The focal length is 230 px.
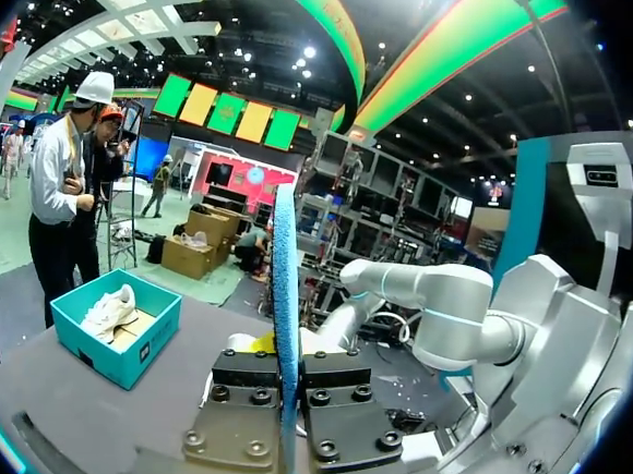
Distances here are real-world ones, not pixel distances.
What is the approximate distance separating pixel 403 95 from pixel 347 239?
4.051 metres

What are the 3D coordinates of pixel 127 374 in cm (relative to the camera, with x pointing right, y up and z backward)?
(-44.1, -32.2, -33.0)

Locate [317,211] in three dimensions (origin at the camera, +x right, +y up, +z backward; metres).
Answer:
(0.007, 0.279, -2.566)

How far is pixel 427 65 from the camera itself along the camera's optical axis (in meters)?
3.122

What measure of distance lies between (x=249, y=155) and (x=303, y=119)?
2.040m

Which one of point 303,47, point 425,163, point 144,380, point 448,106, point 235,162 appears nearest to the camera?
point 144,380

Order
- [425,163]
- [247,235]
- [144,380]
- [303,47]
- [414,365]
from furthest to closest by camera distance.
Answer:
1. [425,163]
2. [303,47]
3. [247,235]
4. [414,365]
5. [144,380]

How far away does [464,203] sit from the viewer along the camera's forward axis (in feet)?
20.059

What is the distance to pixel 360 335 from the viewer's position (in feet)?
8.882

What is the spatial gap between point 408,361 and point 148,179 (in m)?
8.060

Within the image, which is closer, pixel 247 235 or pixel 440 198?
pixel 440 198

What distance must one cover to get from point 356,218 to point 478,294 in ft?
6.869

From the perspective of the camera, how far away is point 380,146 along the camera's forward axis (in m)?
6.568

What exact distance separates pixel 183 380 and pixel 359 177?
7.276ft

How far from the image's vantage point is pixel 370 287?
596mm

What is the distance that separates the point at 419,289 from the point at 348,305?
304 millimetres

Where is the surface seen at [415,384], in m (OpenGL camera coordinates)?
(1.063, -1.517, -1.896)

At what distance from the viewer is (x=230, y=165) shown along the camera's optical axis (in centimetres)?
587.1

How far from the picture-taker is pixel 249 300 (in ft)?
9.157

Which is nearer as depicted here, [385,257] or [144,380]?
[144,380]

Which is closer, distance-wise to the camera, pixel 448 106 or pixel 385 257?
pixel 385 257

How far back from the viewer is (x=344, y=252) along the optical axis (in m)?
2.413

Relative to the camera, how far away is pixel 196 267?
2586 millimetres
